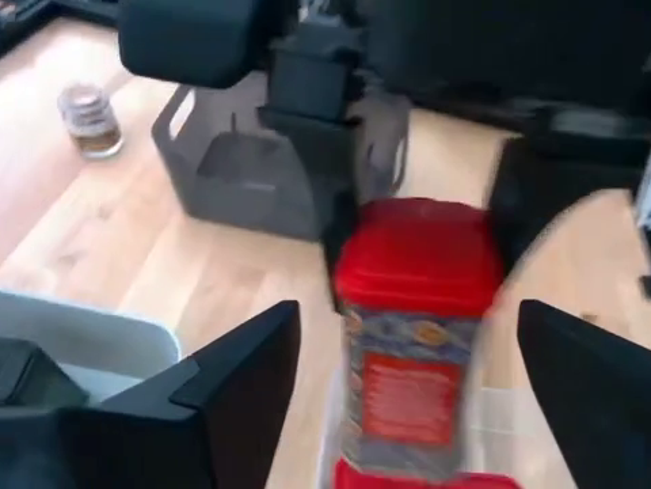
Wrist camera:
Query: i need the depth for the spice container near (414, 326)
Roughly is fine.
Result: ~12 centimetres
